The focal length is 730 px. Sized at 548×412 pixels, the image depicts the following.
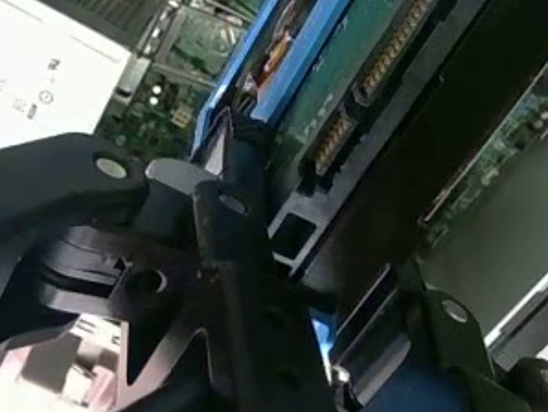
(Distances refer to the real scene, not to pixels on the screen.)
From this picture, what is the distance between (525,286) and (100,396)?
1.308 ft

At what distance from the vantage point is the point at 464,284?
46.9 cm

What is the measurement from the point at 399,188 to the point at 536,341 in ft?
0.942

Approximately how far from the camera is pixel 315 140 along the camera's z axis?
0.136 meters

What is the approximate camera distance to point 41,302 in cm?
10.4

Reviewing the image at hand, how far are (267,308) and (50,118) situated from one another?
282 millimetres

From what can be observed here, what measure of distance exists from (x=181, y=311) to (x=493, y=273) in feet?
1.202

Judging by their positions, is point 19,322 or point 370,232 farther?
point 370,232

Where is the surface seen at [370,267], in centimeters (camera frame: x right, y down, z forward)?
(1.8, 1.2, 13.9)

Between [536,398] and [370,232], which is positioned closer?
[536,398]

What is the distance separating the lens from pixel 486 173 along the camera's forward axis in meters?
0.509

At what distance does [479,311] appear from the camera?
424mm

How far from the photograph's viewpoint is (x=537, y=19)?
11.7 centimetres

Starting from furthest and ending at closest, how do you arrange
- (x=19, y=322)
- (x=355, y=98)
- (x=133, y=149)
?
1. (x=133, y=149)
2. (x=355, y=98)
3. (x=19, y=322)

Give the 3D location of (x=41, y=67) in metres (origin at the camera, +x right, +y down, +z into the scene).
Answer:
(-0.107, -0.064, 0.334)

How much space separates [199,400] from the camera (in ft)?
0.266

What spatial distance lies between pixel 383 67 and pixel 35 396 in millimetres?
620

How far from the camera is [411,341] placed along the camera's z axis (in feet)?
0.393

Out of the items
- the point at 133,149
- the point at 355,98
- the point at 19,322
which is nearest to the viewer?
the point at 19,322

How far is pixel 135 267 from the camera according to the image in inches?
4.26

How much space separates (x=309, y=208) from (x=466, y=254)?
1.239 feet

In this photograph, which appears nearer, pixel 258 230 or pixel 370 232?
pixel 258 230

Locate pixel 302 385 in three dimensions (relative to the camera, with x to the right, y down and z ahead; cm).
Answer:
(0.3, 2.0, 8.1)
